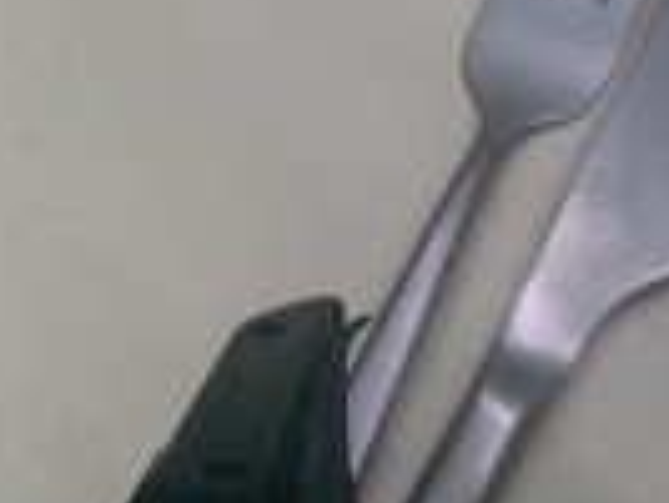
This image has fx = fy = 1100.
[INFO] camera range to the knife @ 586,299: 15.4 cm
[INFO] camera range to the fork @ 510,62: 17.4 cm
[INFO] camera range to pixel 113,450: 15.3 cm
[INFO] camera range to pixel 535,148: 16.9 cm
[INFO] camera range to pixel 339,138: 17.1 cm
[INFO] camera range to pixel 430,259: 16.1 cm
